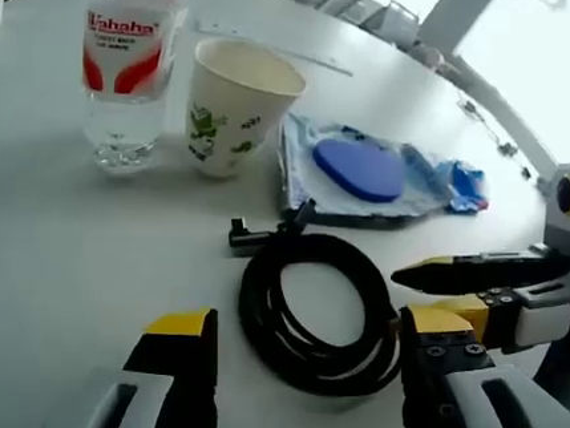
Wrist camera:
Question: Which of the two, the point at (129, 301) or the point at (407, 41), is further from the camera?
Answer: the point at (407, 41)

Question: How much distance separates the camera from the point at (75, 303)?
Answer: 10.9 cm

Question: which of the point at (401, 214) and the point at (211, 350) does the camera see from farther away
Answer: the point at (401, 214)

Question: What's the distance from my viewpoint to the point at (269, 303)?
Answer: 15.0 cm

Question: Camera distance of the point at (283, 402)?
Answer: 12.5 cm

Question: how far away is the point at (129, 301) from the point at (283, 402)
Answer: 9.5 cm

